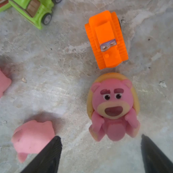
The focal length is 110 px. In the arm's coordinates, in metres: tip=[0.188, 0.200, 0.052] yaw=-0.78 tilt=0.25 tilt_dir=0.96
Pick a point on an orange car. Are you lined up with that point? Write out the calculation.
Orange car: pixel (107, 41)
Spot straight below the gripper: (100, 133)
Offset right in the image ≈ 0.005 m
Offset up in the image ≈ 0.075 m
Image right, in the arm's axes = (cos(yaw), sin(yaw)) = (cos(-0.78), sin(-0.78)) = (0.711, -0.703)
Image up, in the arm's axes = (-sin(yaw), cos(yaw)) = (0.703, 0.711)
Move = offset right · image right + offset up · image up = 0.005 · (0.711, -0.703) + 0.075 · (0.703, 0.711) = (0.056, 0.050) m
Target = tip + move = (0.188, 0.200) + (0.056, 0.050) = (0.244, 0.250) m
Length of the move = √(0.056² + 0.050²) = 0.075 m
Lined up (within 0.02 m)? 0.075 ≥ 0.02, so no
